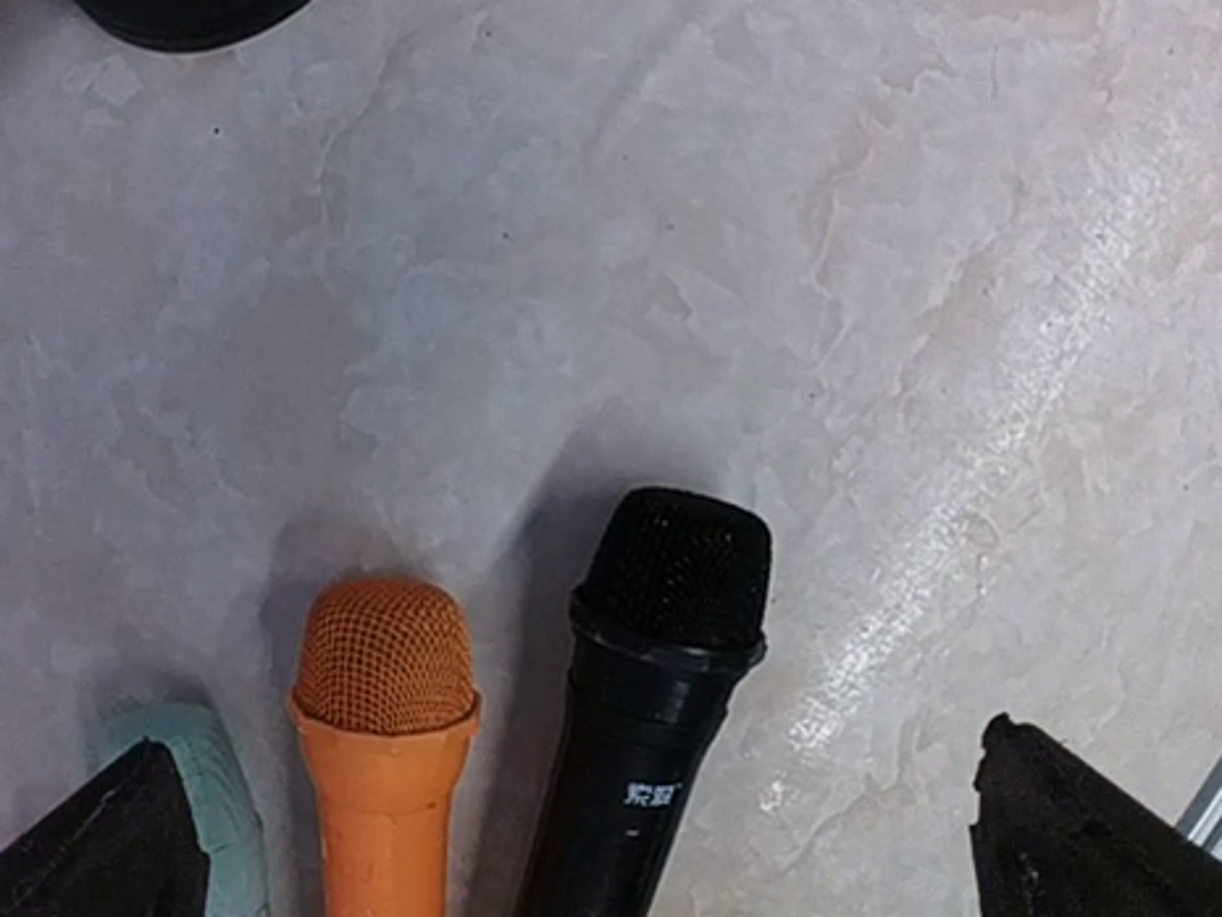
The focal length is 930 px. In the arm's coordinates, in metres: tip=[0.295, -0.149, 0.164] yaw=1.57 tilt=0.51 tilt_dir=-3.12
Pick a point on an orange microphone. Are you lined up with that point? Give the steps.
Orange microphone: pixel (387, 702)
Spot straight below the gripper: (587, 580)
Offset right in the image: about -0.048 m
Offset up in the image: about -0.028 m
Image right, in the arm's axes = (cos(yaw), sin(yaw)) = (cos(1.57), sin(1.57)) = (0.001, 1.000)
Image up, in the arm's axes = (-sin(yaw), cos(yaw)) = (-1.000, 0.001)
Move = offset right * image right + offset up * image up = -0.048 * (0.001, 1.000) + (-0.028) * (-1.000, 0.001) = (0.028, -0.048) m
New position = tip + move = (0.295, -0.149) + (0.028, -0.048) = (0.323, -0.197) m
Distance to move = sqrt(0.028^2 + (-0.048)^2) = 0.056 m
Lined up (within 0.02 m)? 0.056 >= 0.02, so no
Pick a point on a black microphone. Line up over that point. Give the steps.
Black microphone: pixel (666, 610)
Spot straight below the gripper: (587, 580)
Offset right in the image: about 0.018 m
Offset up in the image: about -0.006 m
Image right, in the arm's axes = (cos(yaw), sin(yaw)) = (cos(1.57), sin(1.57)) = (0.001, 1.000)
Image up, in the arm's axes = (-sin(yaw), cos(yaw)) = (-1.000, 0.001)
Move = offset right * image right + offset up * image up = 0.018 * (0.001, 1.000) + (-0.006) * (-1.000, 0.001) = (0.006, 0.018) m
New position = tip + move = (0.295, -0.149) + (0.006, 0.018) = (0.301, -0.131) m
Distance to move = sqrt(0.006^2 + 0.018^2) = 0.019 m
Lined up already (within 0.02 m)? 0.019 < 0.02, so yes
